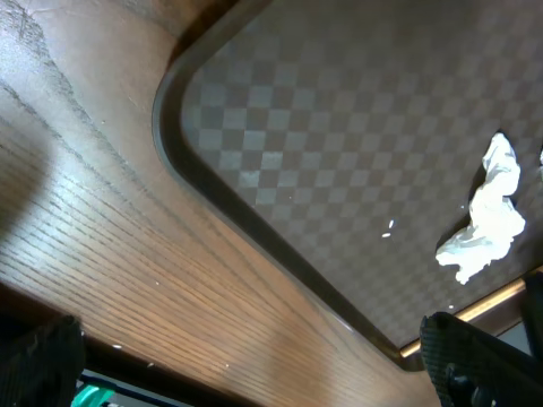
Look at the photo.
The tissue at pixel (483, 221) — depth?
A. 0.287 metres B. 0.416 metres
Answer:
A
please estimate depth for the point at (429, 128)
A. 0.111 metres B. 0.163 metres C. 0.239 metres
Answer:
C
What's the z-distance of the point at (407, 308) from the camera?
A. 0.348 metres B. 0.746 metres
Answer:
A
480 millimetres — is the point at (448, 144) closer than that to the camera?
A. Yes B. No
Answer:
A
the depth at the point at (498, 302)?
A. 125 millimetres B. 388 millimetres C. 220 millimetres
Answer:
B
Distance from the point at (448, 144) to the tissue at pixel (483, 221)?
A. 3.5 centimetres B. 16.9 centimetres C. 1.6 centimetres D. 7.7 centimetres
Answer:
D
